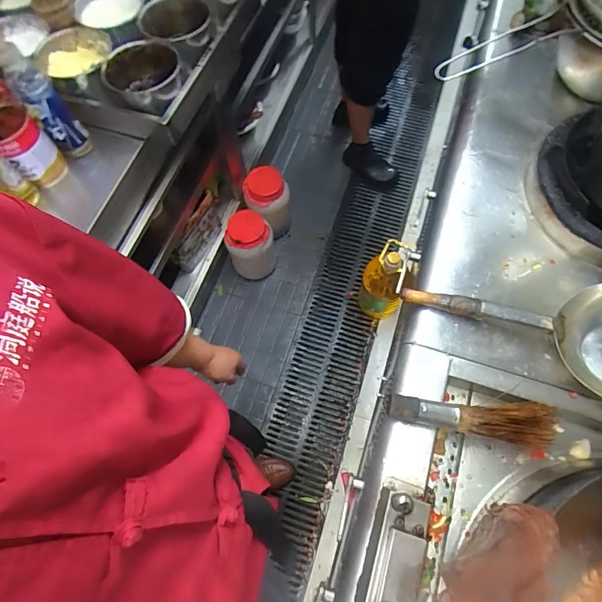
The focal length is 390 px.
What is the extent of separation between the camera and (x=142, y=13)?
2.994ft

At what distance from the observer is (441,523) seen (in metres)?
0.620

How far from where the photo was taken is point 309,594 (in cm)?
122.3

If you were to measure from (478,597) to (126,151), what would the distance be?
3.341 feet

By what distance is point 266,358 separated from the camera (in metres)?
1.522

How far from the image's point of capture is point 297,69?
186.7 centimetres

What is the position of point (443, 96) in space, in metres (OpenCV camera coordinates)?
(0.780, -1.118, 2.157)

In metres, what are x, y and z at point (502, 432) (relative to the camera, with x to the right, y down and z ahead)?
(0.306, 0.199, 0.598)

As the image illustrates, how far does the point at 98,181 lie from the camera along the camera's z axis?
90.5 centimetres

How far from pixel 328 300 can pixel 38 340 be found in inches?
54.46

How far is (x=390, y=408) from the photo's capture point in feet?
1.966

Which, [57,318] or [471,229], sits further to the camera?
[471,229]

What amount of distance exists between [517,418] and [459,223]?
0.377 meters

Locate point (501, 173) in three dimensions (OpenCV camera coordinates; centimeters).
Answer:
(42.0, -26.8, 82.6)

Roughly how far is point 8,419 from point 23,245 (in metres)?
0.168

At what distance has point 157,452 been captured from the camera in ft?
0.955

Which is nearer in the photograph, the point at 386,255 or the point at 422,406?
the point at 422,406

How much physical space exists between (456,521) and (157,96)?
3.239 ft

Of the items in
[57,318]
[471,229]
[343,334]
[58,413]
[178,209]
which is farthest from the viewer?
[343,334]

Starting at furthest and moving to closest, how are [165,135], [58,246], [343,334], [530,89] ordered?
[343,334]
[530,89]
[165,135]
[58,246]

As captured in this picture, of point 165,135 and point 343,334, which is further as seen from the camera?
point 343,334

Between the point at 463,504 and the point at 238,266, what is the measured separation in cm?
117.3

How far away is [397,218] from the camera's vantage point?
5.682 feet
